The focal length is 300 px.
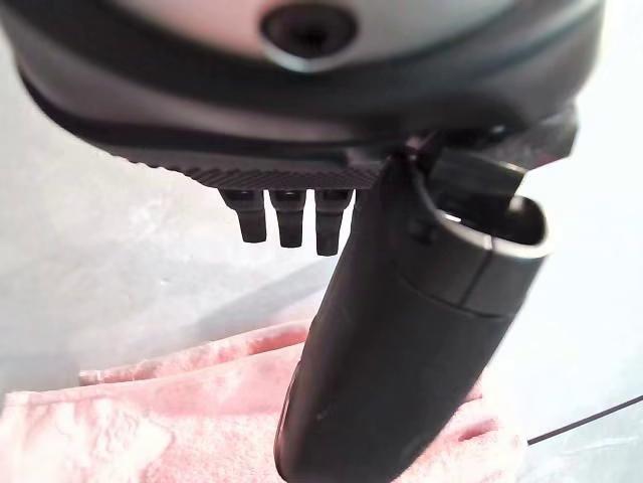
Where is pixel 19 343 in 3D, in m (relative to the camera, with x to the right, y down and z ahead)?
(-0.259, 0.078, 0.256)

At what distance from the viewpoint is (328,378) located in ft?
0.231

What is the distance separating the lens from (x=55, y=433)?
204 millimetres

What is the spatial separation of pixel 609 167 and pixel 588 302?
0.146 meters

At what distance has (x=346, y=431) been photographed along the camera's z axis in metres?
0.073

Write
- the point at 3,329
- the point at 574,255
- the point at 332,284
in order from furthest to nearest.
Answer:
the point at 574,255 > the point at 3,329 > the point at 332,284

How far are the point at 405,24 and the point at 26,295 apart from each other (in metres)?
0.348

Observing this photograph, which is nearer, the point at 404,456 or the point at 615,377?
the point at 404,456

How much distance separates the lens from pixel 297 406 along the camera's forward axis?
0.277ft

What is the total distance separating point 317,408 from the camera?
0.076m

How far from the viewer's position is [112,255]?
0.263 m

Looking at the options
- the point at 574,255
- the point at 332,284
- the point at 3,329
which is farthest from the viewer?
the point at 574,255

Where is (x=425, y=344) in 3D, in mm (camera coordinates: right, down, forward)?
(19, 17, 56)

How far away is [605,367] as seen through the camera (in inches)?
12.84

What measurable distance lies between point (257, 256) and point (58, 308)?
173 mm

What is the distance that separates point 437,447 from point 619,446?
261 millimetres

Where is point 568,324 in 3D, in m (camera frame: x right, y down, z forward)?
(0.259, 0.076, 0.320)

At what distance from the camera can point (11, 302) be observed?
0.836 feet

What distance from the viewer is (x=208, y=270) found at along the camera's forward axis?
0.272 m

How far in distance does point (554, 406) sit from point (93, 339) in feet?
1.477

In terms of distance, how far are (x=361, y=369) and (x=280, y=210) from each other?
3.84 inches

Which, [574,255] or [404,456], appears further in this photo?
[574,255]

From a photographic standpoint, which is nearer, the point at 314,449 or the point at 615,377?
the point at 314,449
